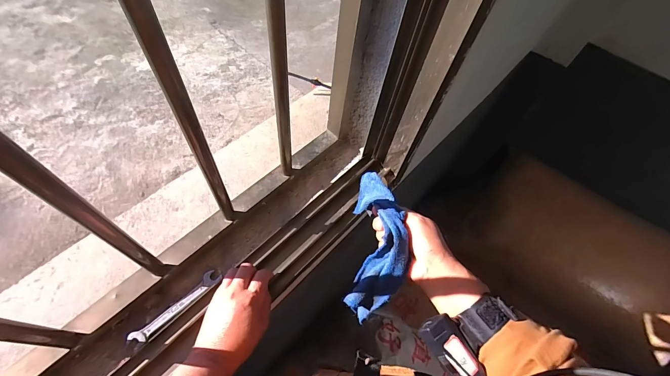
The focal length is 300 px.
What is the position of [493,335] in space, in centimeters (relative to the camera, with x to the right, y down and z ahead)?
(16.1, 15.0, 30.5)

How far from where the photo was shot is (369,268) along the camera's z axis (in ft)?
1.259

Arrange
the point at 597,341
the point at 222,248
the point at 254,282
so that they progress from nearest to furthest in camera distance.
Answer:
the point at 254,282, the point at 222,248, the point at 597,341

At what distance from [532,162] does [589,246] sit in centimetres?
34.4

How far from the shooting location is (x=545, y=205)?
3.558 feet

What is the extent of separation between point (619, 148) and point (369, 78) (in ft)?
5.298

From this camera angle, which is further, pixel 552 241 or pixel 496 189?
pixel 496 189

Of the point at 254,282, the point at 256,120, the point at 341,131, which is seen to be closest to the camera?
the point at 254,282

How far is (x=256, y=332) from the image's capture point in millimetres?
361

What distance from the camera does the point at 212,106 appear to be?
8.417ft

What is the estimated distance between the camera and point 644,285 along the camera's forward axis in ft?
3.414

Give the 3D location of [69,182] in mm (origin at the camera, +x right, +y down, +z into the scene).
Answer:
(-1799, -39, 2041)

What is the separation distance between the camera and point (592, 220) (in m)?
1.068

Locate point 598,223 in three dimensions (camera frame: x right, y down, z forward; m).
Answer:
(0.931, 0.124, 1.064)

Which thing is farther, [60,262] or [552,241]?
[60,262]

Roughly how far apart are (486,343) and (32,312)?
1.775 meters

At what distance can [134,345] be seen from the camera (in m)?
0.393

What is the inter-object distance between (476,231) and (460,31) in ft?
3.494

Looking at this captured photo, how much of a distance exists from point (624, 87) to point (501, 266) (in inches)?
35.71

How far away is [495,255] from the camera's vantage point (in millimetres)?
1169

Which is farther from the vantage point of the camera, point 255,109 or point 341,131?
point 255,109

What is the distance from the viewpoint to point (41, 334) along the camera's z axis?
1.110ft

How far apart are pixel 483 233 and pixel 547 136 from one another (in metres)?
0.447
